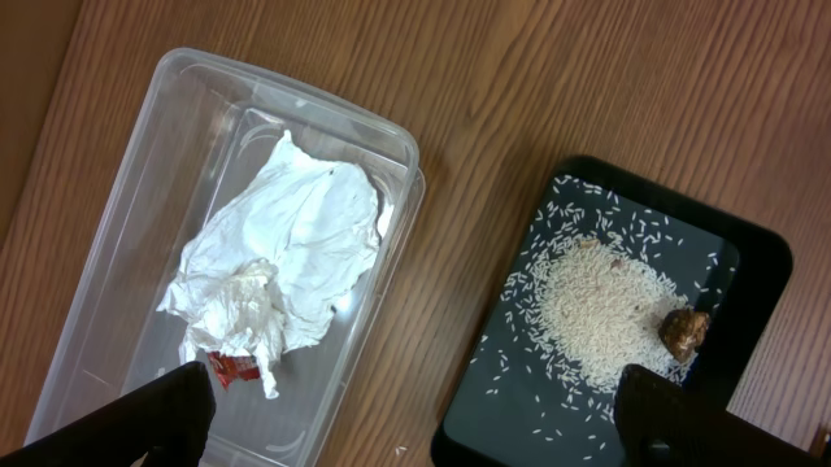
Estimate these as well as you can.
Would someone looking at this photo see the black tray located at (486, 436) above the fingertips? No.
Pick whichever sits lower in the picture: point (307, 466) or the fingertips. Point (307, 466).
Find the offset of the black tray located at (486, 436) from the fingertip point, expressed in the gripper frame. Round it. Right by 6 centimetres, down by 24 centimetres and forward by 19 centimetres.
